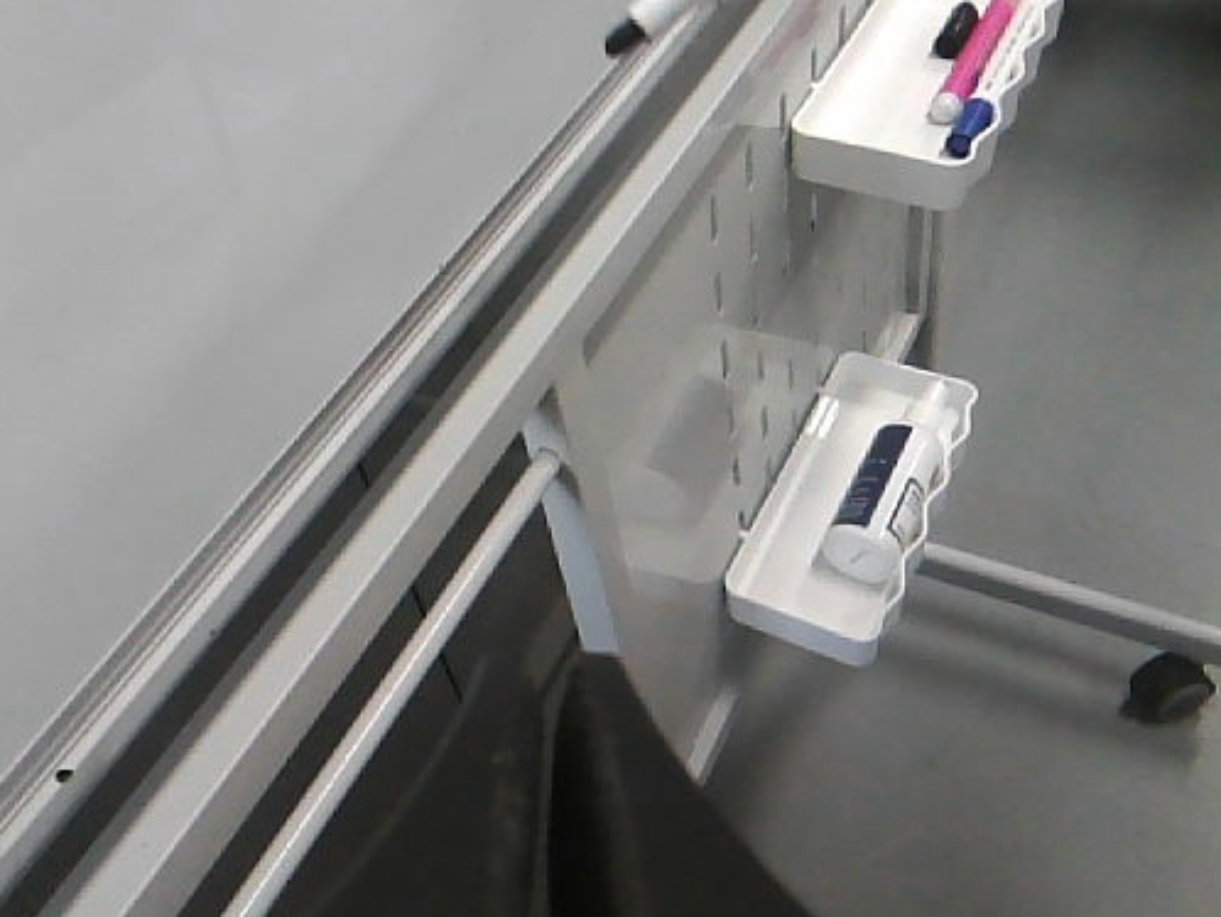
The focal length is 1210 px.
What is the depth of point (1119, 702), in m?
1.07
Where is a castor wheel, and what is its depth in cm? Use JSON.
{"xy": [1165, 690], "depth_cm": 103.1}
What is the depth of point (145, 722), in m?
0.26
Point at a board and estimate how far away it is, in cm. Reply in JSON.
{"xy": [60, 229], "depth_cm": 21.1}
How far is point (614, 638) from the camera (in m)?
0.51
